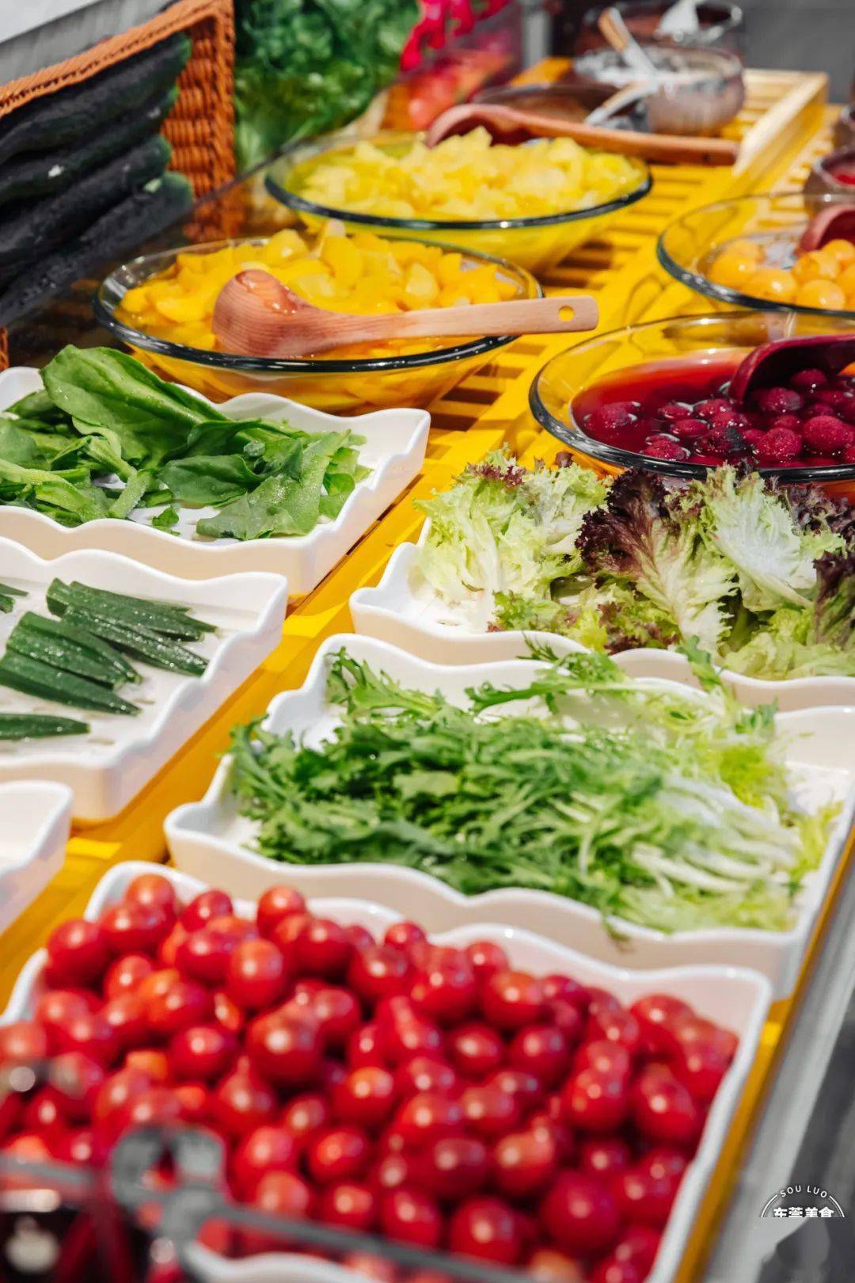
(1) Which is further off, the red cherry tomato at (664,1109) or the glass bowl at (302,372)?
A) the red cherry tomato
B) the glass bowl
Solution: B) the glass bowl
(2) In terms of distance to the camera, which is greater: the curly frisée lettuce at (544,792) or the wooden serving spoon at (321,330)?
A) the curly frisée lettuce
B) the wooden serving spoon
Solution: B) the wooden serving spoon
(3) From this vantage point, how far off is the glass bowl of diced mango at (322,279)?
A) 2.93 metres
B) 6.16 metres
C) 1.39 metres
D) 12.95 metres
Solution: C) 1.39 metres
(4) Which is bigger, really: the glass bowl of diced mango at (322,279) or the wooden serving spoon at (321,330)?
A) the wooden serving spoon
B) the glass bowl of diced mango
Solution: B) the glass bowl of diced mango
